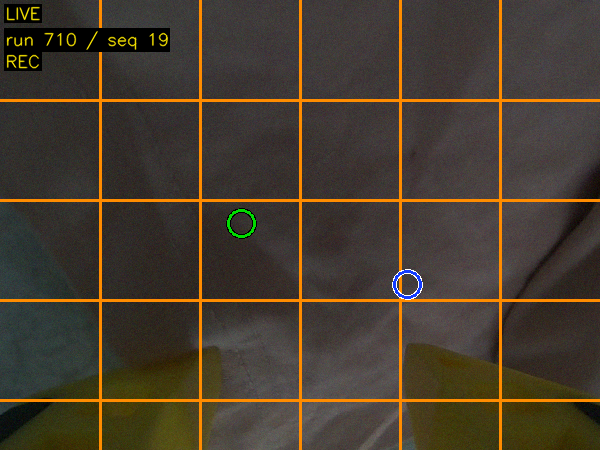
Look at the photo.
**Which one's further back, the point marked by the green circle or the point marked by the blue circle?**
The more distant is the point marked by the blue circle.

